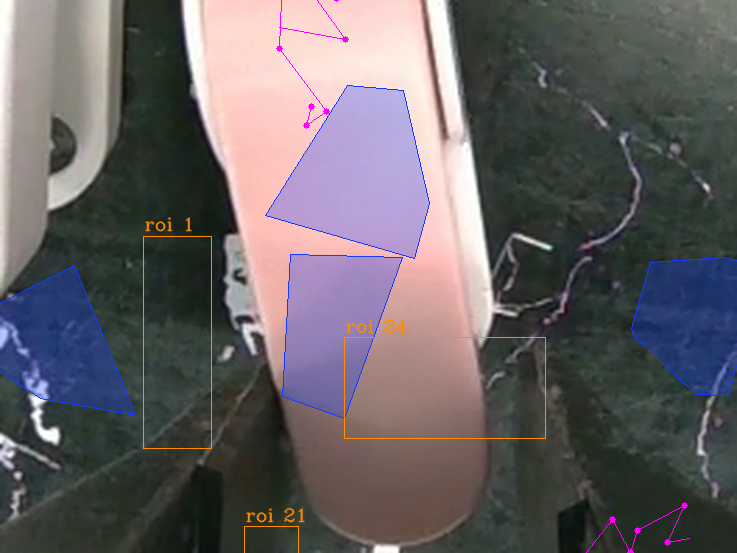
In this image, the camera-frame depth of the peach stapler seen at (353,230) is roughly 12.4 cm.
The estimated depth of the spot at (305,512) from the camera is 19.4 cm.
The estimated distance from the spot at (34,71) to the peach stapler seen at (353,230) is 3.5 cm.
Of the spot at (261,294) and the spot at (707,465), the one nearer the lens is the spot at (261,294).
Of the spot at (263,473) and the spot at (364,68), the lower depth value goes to the spot at (364,68).
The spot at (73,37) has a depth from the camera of 14.2 cm.
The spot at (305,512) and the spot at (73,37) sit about 8.7 cm from each other.
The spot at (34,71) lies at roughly 12.2 cm from the camera.
